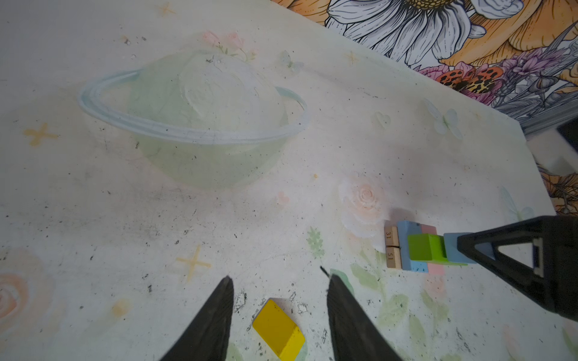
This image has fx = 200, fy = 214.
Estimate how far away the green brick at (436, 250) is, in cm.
22.9
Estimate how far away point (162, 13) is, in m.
0.287
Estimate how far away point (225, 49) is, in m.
0.304
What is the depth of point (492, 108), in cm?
55.3
